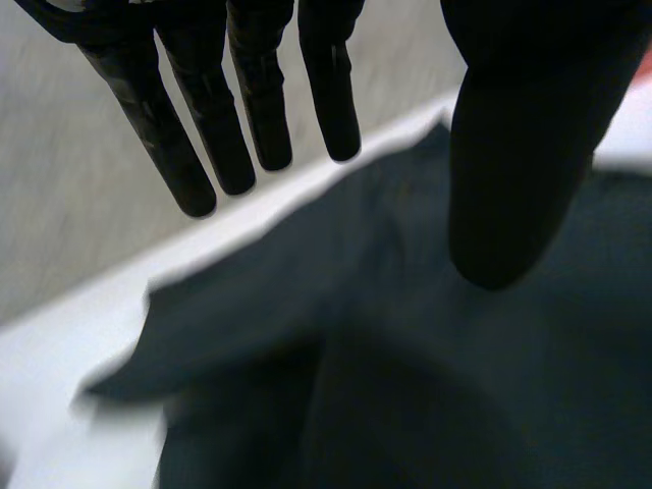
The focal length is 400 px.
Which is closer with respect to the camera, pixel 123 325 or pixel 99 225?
pixel 123 325

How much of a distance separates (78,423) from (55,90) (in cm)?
45.7

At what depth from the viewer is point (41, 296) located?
59.9cm

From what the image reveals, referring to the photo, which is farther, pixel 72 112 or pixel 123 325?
pixel 72 112

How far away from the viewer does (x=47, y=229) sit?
58.6 cm

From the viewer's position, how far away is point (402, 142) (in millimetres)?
709

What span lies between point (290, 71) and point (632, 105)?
0.525 metres

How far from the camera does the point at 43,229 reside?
1.912 ft

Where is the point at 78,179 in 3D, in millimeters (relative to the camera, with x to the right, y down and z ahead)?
(-371, -102, 593)

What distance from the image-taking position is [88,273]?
625 millimetres

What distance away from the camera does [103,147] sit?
0.601 m

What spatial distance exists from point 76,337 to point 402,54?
2.603 ft

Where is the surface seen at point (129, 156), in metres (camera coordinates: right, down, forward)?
(-0.309, -0.144, 0.623)

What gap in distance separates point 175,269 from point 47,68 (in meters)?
0.328

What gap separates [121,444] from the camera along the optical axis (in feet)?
1.092

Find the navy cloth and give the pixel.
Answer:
(408, 387)

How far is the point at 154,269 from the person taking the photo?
1.937ft
